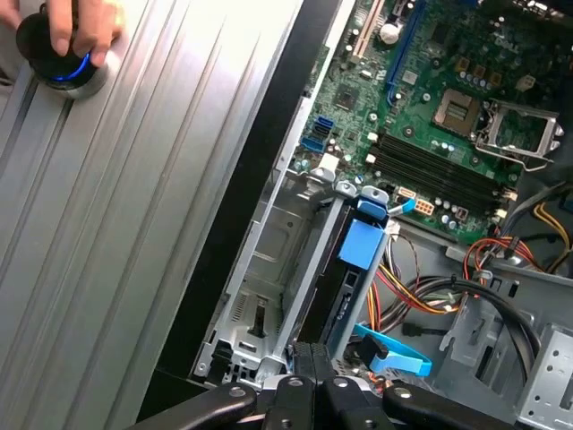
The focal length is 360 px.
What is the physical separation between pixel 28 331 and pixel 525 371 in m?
0.453

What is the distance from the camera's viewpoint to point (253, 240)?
20.2 cm

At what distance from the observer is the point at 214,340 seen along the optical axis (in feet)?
0.663

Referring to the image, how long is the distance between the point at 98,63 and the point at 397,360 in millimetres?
361

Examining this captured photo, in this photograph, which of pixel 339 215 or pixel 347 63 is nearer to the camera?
pixel 339 215

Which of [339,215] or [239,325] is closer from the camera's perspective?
[339,215]

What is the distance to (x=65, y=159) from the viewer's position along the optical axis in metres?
0.361

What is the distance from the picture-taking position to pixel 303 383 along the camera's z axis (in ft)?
0.364

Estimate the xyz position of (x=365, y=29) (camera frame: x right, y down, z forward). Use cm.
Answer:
(7.7, -18.3, 33.8)

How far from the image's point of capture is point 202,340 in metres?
0.197

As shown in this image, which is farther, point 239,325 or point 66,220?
point 66,220

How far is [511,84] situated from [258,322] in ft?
1.116

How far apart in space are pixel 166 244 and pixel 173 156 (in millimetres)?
91

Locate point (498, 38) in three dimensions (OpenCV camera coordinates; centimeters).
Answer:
(21.5, -18.3, 35.4)

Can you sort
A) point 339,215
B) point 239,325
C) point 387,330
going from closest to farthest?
point 339,215, point 239,325, point 387,330

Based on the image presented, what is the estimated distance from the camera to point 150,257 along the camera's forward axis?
36.7 cm

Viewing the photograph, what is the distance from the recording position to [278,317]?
309 millimetres

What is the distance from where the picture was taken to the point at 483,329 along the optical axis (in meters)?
0.318

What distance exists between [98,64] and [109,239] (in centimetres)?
17.3

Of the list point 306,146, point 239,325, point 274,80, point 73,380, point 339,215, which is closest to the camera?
point 274,80

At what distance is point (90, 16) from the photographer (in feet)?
0.996

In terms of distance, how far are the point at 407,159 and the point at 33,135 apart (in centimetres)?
38.0

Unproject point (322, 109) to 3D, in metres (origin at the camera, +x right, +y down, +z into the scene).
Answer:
(0.036, -0.109, 0.350)
